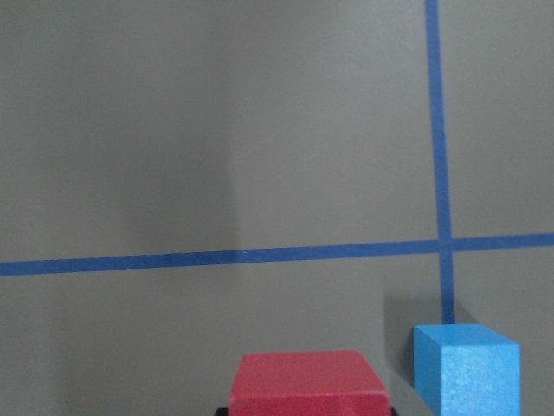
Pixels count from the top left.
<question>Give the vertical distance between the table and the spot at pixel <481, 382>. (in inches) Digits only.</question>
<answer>2.1</answer>
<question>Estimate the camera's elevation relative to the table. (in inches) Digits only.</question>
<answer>11.6</answer>
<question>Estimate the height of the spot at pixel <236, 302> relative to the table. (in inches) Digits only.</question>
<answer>0.0</answer>
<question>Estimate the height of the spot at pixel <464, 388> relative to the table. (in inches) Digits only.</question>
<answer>2.0</answer>
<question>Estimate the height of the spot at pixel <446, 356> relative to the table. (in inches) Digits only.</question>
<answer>2.0</answer>
